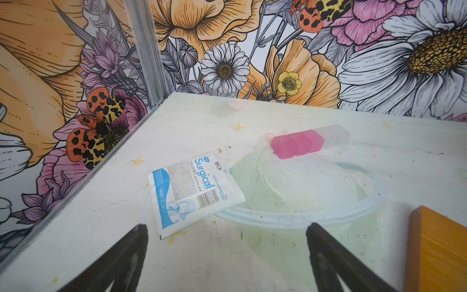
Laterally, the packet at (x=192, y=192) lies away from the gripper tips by 4.9 centimetres to the left.
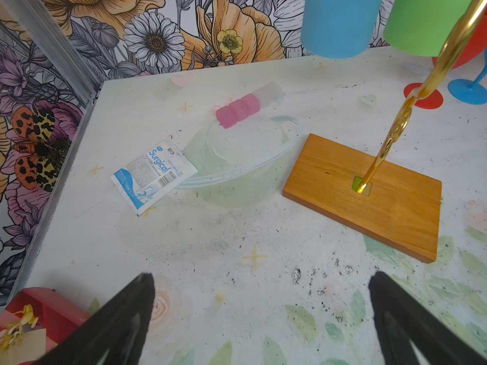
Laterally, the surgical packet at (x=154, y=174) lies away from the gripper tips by 18.7 centimetres to the left.
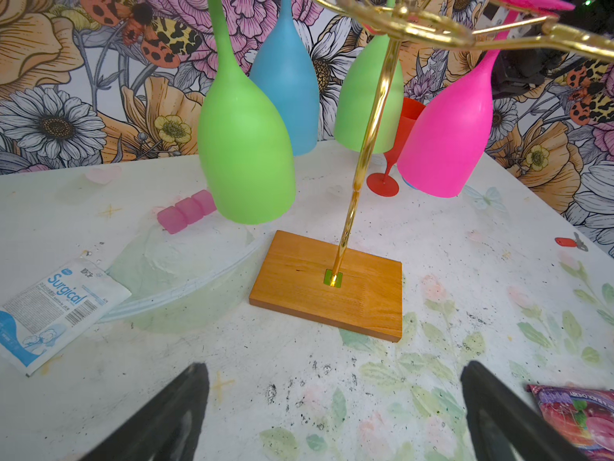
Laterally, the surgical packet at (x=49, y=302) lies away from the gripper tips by 35.2 centimetres to the left.
